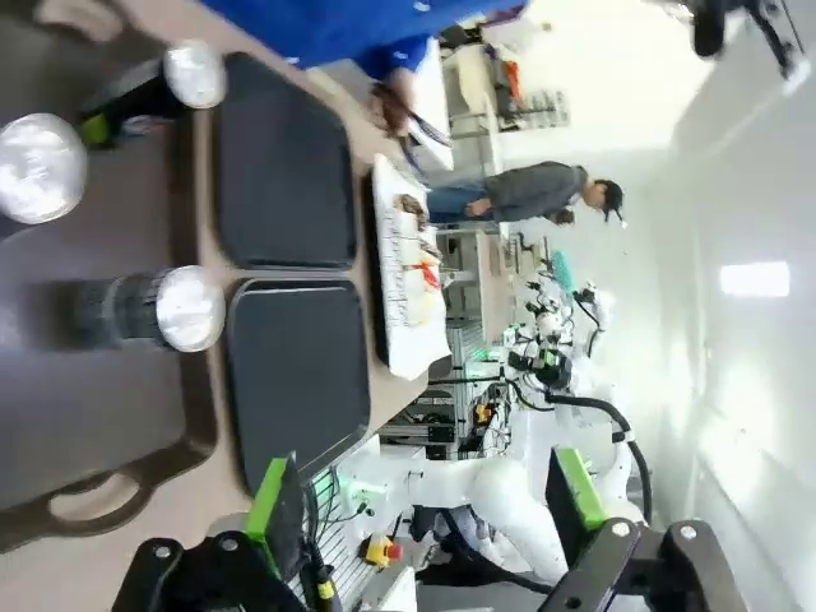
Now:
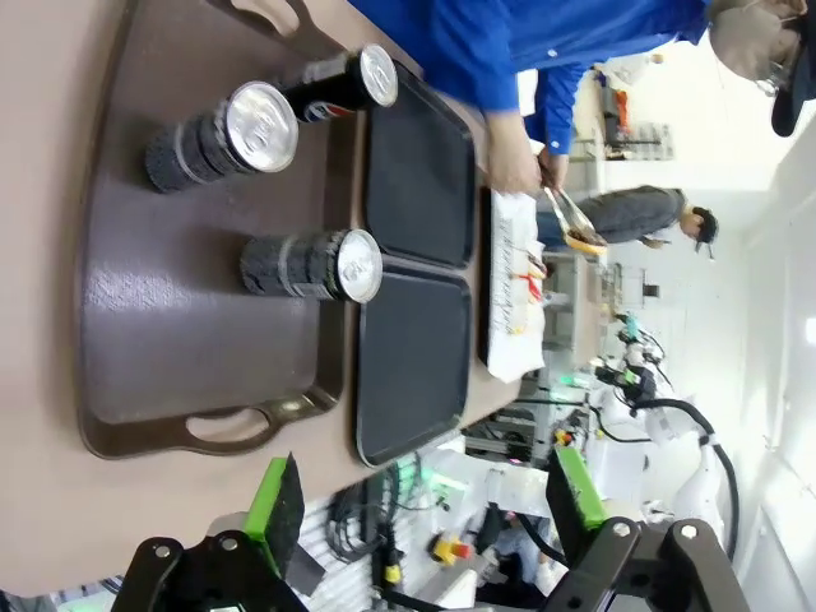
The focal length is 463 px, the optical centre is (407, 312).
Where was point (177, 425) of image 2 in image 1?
[40, 508]
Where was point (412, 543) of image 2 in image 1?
[341, 554]
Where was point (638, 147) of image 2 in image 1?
[532, 116]
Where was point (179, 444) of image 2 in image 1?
[44, 530]
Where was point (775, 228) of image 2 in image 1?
[679, 183]
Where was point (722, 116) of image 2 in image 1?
[617, 78]
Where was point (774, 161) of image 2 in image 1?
[672, 120]
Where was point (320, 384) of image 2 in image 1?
[191, 433]
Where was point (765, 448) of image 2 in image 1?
[692, 397]
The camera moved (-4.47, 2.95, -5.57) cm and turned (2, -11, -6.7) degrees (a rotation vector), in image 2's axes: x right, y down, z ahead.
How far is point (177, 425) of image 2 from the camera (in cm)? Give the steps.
In image 1: (40, 508)
Lens distortion: too large to triangulate
Depth: about 32.2 cm
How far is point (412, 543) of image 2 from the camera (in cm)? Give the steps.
In image 1: (341, 554)
Lens distortion: too large to triangulate
Depth: about 100.8 cm
